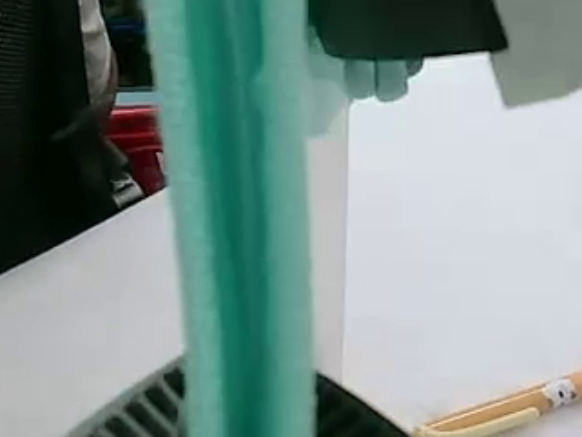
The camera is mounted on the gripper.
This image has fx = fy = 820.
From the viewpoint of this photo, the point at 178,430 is 0.11 metres away.
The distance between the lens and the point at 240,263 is 0.10 metres.
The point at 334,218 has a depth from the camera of 0.49 metres.
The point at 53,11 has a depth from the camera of 0.59 metres.
